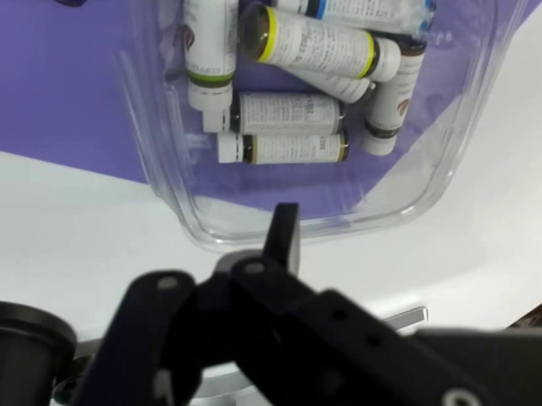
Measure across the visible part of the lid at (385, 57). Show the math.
Physical span ≈ 2.1 cm
Edges: (381, 81), (389, 40)
Apparent span = sqrt((389 - 381)^2 + (81 - 40)^2) = 42 px
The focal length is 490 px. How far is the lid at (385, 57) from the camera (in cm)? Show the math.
Depth = focal length * physical span / apparent span = 490 * 2.1 / 42 = 24.5 cm
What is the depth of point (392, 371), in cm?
7.6
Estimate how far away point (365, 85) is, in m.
0.254
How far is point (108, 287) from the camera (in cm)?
39.1
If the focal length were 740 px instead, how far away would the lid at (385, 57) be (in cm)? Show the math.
Depth = focal length * physical span / apparent span = 740 * 2.1 / 42 = 37.0 cm
